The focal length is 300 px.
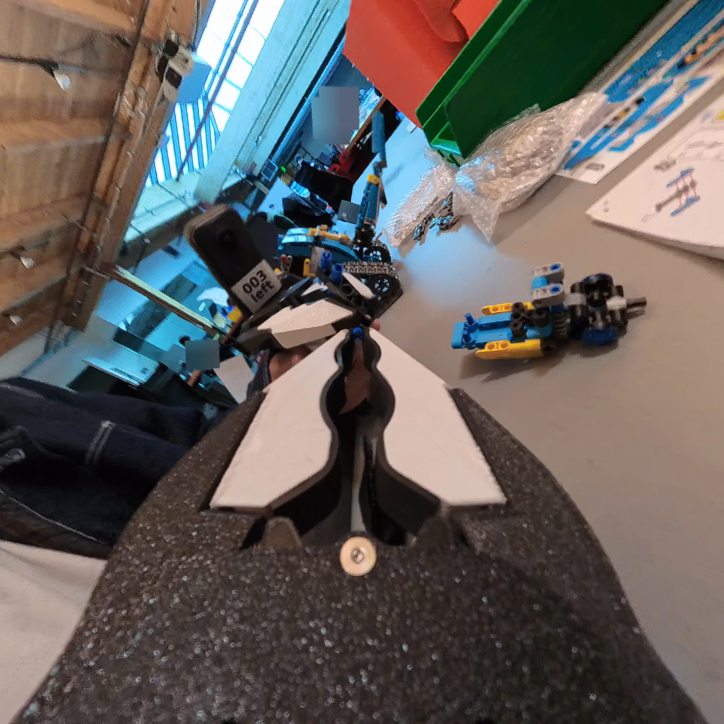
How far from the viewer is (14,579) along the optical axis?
240 mm

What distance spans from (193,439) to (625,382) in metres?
0.460

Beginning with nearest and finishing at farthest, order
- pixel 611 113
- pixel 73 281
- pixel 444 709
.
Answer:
pixel 444 709, pixel 611 113, pixel 73 281

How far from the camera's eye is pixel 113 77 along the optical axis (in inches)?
143.12

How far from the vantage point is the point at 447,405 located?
0.089 metres

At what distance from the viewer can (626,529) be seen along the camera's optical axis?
4.78 inches

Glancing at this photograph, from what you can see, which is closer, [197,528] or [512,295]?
[197,528]

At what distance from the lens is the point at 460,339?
0.216 meters

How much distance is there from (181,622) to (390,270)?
0.389 metres

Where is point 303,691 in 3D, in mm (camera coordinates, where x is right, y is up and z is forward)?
(-7, -42, 38)

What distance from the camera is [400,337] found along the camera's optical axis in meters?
0.348

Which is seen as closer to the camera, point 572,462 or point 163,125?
point 572,462

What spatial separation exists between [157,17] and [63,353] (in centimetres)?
474.3

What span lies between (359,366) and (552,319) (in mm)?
139

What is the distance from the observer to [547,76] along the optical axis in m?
0.320

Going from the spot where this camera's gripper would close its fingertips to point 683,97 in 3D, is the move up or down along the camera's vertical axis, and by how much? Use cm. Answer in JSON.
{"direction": "up", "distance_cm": 17.2}

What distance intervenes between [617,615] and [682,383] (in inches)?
5.28

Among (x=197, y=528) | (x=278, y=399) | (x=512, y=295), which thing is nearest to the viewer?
(x=197, y=528)

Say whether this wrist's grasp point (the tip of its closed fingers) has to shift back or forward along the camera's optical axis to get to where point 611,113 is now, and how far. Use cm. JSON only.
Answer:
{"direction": "forward", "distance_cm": 11.7}

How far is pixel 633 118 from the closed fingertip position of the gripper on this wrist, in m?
0.297

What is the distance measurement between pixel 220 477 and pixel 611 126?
0.384 meters

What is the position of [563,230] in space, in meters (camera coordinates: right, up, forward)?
(0.158, 0.103, 0.238)

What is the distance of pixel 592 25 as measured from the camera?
11.69 inches

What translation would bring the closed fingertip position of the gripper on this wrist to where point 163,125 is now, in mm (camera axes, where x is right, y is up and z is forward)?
(-2586, 3079, 3813)

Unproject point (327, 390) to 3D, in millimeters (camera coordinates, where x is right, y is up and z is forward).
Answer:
(-11, -9, 95)

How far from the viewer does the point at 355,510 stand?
24.6cm
